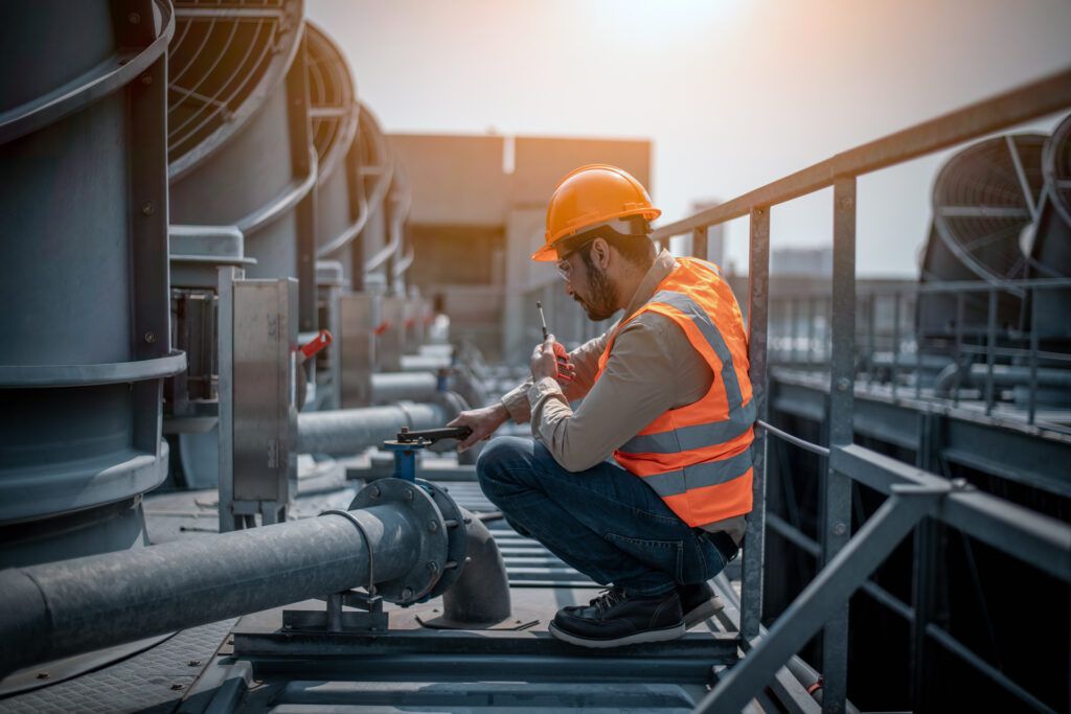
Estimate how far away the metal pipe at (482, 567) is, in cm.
270.7
